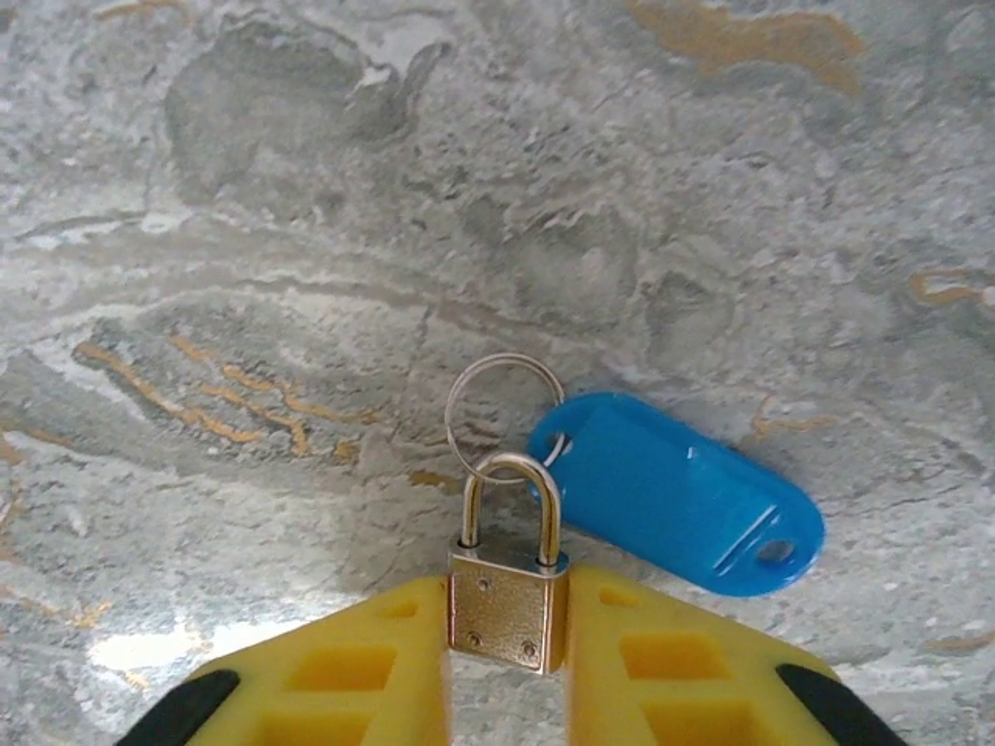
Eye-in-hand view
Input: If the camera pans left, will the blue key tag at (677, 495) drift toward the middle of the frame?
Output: no
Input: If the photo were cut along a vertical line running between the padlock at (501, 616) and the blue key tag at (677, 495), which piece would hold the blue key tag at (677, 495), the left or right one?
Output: right
